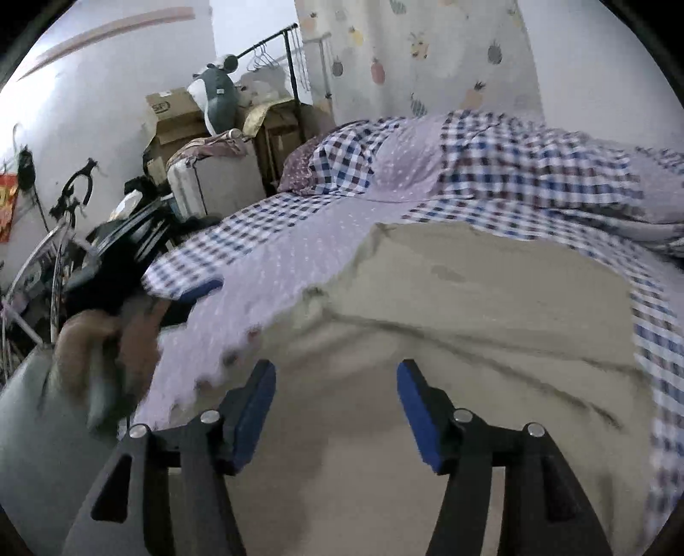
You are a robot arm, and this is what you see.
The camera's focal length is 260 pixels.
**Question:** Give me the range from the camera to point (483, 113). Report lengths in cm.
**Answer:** 64.2

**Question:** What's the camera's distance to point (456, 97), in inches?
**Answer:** 32.9

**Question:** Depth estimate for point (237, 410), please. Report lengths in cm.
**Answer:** 7.5

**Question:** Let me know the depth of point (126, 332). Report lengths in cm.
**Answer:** 15.8

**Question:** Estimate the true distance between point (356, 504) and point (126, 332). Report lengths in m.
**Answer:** 0.224

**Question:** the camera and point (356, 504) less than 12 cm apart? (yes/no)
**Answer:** No

